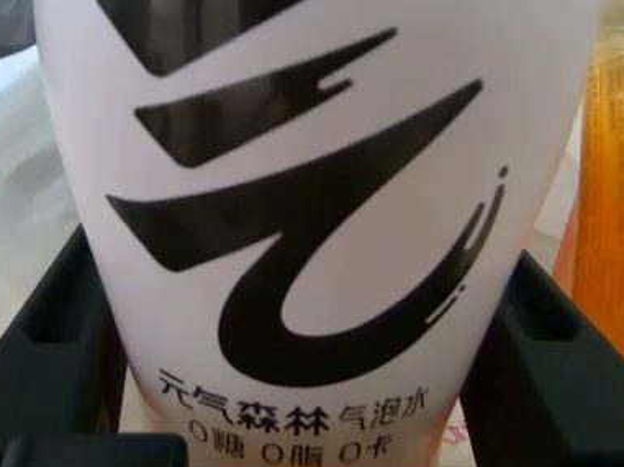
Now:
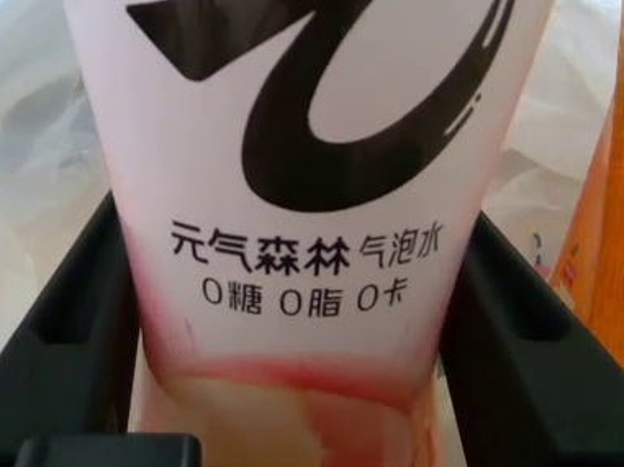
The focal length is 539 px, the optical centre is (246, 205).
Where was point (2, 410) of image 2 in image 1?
on the gripper
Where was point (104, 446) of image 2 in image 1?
on the gripper
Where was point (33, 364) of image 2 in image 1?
on the gripper
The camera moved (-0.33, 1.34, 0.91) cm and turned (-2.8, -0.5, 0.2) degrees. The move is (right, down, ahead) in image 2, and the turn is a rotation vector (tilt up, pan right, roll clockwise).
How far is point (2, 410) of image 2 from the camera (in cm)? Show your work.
In image 1: it moves with the camera, so can't triangulate
Depth by eye ≈ 6.8 cm
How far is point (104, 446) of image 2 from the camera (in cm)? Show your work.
In image 1: it moves with the camera, so can't triangulate
Depth by eye ≈ 6.1 cm
